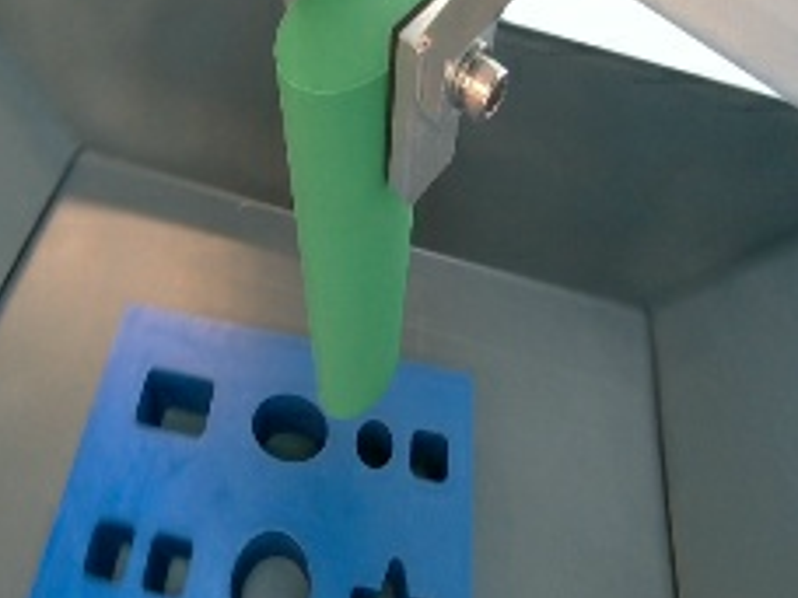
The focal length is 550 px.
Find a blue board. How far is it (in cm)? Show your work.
Location: (208, 452)
Edges: (68, 489), (470, 489)
Apparent size = 470 - 68 = 402 px
Physical size ≈ 22.9 cm
Depth = focal length × physical size / apparent size = 550 × 22.9 / 402 = 31.3 cm
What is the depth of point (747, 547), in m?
0.323
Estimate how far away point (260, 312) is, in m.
0.417
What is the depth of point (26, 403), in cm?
37.5
